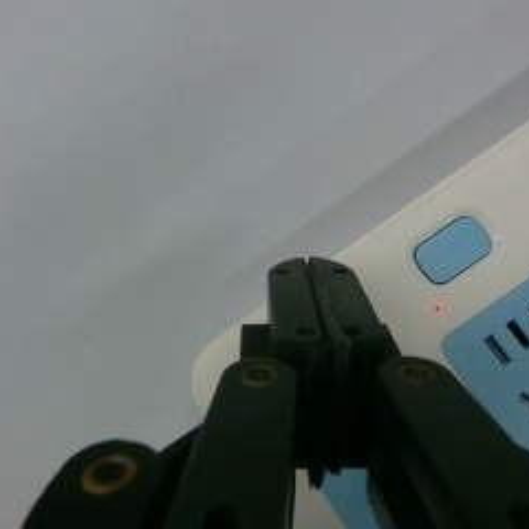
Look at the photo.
How long is it, the blue switch @ (452, 250) (cm)? Leave out the unit. Answer: 1.8
gripper aperture needed for the blue switch @ (452, 250) (cm)? Leave out the unit. Answer: 1.1
So how far away from us is the blue switch @ (452, 250) in this picture (cm)? Leave out the unit. Answer: 11.8
